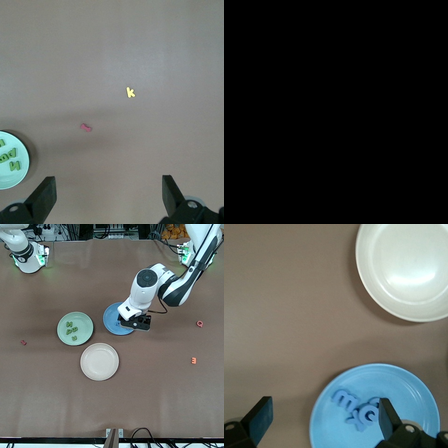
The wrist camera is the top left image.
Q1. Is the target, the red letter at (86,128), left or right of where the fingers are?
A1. left

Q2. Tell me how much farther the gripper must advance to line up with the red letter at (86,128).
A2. 43.3cm

